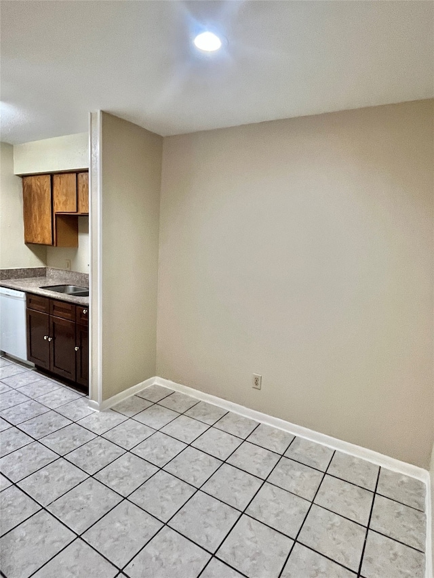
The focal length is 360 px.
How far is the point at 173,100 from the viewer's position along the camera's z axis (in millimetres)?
2361

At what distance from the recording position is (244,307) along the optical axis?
293 cm

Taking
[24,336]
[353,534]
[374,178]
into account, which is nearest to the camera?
[353,534]

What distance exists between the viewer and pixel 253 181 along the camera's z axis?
2783mm

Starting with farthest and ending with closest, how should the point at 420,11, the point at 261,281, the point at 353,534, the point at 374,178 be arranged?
the point at 261,281, the point at 374,178, the point at 353,534, the point at 420,11

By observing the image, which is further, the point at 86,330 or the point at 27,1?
the point at 86,330

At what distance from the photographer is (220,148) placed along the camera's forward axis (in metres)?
2.92

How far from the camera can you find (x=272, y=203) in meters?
2.71

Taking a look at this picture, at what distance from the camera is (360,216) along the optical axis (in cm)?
237

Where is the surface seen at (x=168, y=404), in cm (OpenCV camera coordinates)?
(-43, 102, 313)

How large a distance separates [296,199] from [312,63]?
3.15 feet

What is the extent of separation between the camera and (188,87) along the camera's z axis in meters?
2.12

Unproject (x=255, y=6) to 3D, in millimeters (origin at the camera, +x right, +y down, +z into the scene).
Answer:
(149, -1083, 1362)

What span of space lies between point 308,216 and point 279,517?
1.91 metres

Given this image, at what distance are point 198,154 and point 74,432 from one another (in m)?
2.42

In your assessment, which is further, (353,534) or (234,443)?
(234,443)

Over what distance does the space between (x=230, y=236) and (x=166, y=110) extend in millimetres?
1044

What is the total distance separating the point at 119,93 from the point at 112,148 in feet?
1.80

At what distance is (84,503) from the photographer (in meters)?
1.97

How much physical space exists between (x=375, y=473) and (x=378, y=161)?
2.04 metres

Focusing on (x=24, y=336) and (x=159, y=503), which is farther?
(x=24, y=336)

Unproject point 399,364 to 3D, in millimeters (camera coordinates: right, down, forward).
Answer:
(1197, 493, 2328)

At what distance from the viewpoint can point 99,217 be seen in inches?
109
